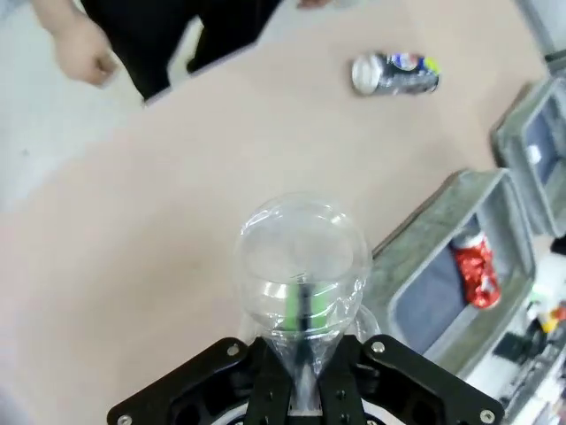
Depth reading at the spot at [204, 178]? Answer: The camera is 12.7 in from the spot at [204, 178].
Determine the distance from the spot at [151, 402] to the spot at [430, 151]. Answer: approx 17.4 in
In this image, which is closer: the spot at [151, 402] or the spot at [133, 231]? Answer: Going with the spot at [151, 402].
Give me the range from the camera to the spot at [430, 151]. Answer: 16.4 in.
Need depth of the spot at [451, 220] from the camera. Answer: I'd say 13.6 in.
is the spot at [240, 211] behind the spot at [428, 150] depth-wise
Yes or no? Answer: no
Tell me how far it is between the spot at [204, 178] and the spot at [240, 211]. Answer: 2.0 in or so.
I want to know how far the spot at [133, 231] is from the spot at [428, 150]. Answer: I get 15.3 in.
